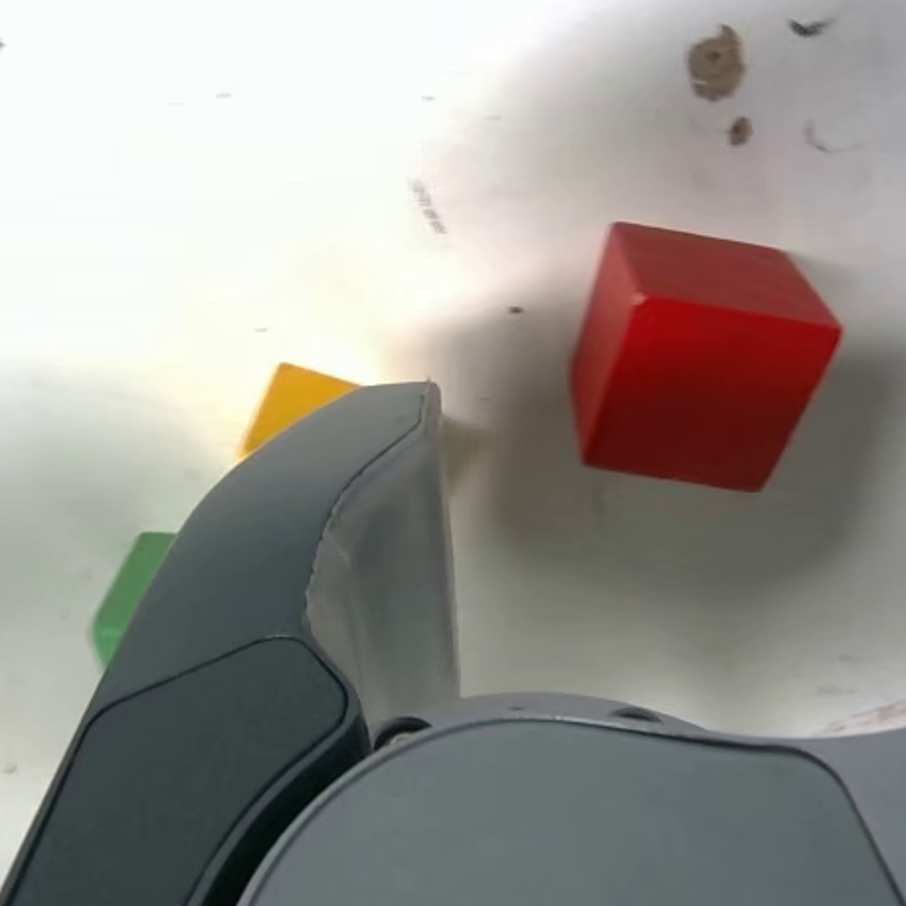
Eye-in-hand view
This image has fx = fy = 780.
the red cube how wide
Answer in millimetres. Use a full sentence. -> The physical width of the red cube comes out to 51 millimetres.
